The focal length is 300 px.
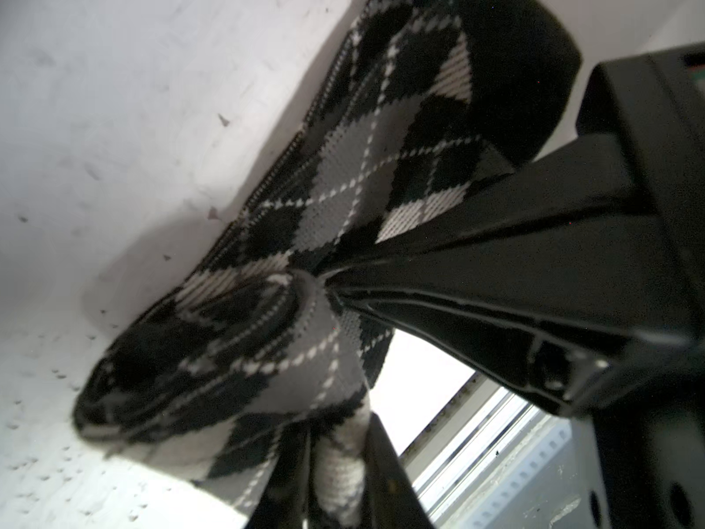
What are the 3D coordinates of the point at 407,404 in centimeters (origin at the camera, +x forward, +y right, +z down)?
(16.4, 2.9, 7.0)

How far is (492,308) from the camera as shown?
0.211 feet

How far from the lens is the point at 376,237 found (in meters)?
0.103

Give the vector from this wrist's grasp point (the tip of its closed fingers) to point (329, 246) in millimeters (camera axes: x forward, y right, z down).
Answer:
(0, -1, -54)

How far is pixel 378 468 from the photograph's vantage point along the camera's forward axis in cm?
7.2

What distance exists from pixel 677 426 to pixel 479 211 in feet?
0.179

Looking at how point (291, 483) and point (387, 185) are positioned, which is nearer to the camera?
point (291, 483)

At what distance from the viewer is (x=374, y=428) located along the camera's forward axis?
8.5 centimetres

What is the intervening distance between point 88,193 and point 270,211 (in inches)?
1.84

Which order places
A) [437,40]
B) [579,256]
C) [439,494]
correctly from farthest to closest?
1. [439,494]
2. [437,40]
3. [579,256]

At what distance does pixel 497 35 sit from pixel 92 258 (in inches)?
5.11

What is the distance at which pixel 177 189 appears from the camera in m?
0.081

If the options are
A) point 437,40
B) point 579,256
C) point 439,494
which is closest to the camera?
point 579,256

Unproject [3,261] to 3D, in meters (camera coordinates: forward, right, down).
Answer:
(0.071, -0.090, -0.001)

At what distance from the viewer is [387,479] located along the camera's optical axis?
0.225 feet

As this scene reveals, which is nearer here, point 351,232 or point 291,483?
point 291,483

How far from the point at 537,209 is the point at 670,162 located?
0.022 m

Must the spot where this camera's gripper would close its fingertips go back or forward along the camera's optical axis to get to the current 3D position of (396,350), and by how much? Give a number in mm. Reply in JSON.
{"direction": "forward", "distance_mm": 49}

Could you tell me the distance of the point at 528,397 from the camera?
3.68 inches

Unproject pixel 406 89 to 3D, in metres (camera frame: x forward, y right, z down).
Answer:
(0.085, 0.015, -0.047)

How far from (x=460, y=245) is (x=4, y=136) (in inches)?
4.34

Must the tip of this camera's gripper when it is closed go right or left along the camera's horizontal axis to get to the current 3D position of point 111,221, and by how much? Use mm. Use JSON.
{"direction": "left", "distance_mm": 60}

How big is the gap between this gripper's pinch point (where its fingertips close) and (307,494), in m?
0.018

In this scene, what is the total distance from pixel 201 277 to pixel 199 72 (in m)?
0.053

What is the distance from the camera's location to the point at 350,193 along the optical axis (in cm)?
9.0

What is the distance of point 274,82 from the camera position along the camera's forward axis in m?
0.081
